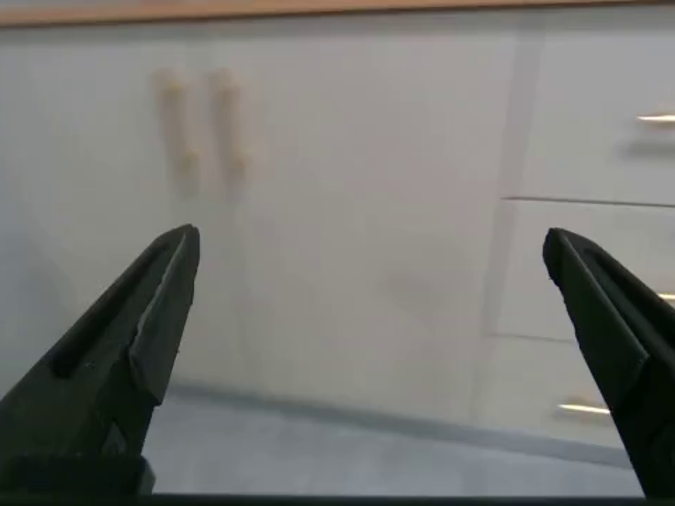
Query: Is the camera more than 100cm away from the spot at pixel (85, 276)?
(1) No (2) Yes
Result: 1
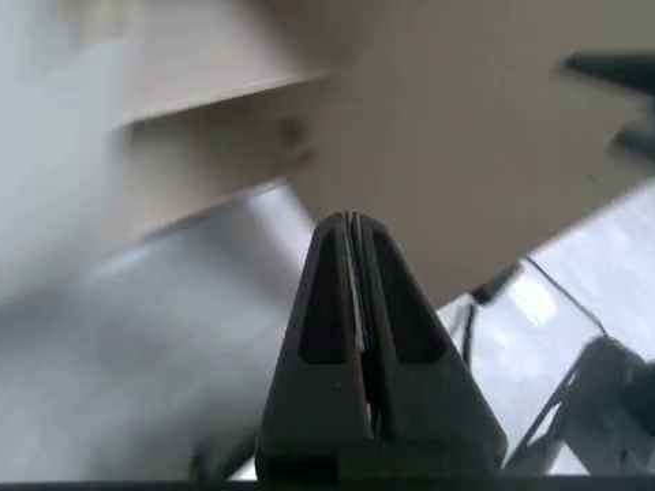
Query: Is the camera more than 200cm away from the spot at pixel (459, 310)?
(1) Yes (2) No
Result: 2
